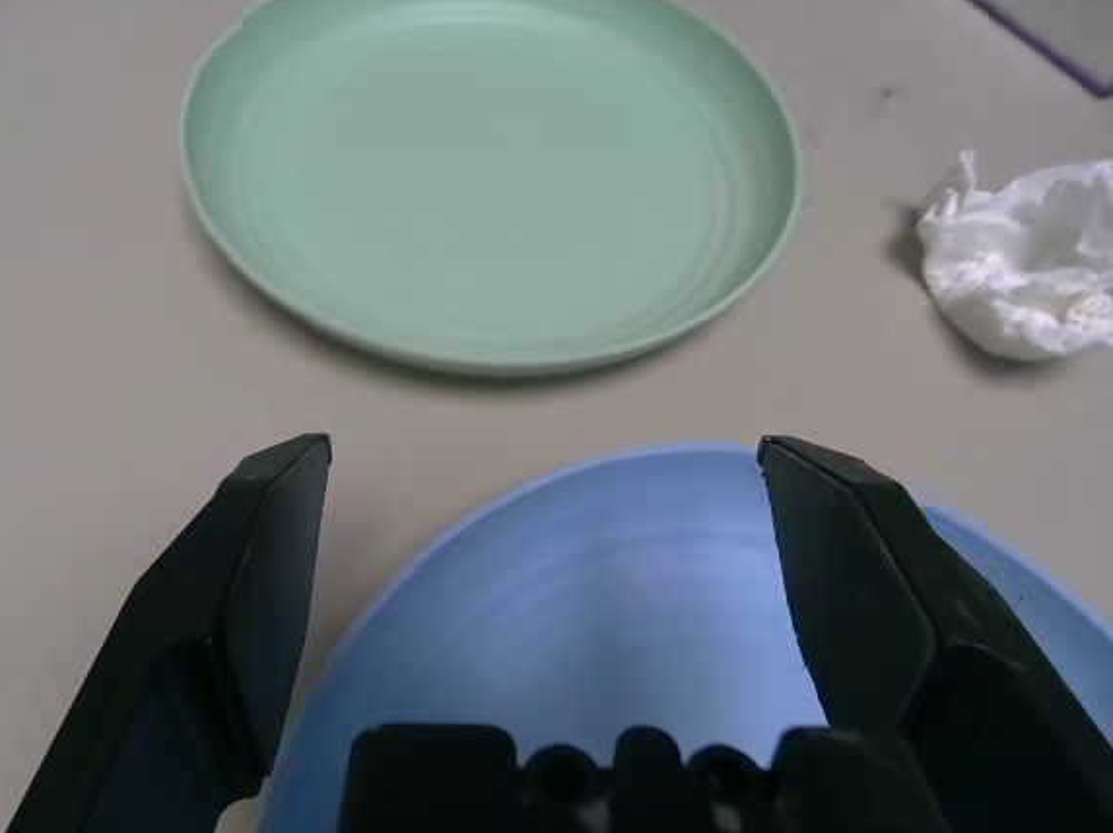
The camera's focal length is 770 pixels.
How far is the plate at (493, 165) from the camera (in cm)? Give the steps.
Physical span ≈ 19.4 cm
Opposite edges: (185, 165), (799, 165)
Apparent span = 799 - 185 = 614 px
Distance from the camera = focal length * physical span / apparent span = 770 * 19.4 / 614 = 24.3 cm
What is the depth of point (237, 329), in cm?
23.0
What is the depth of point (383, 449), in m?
0.211
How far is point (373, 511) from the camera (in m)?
0.201
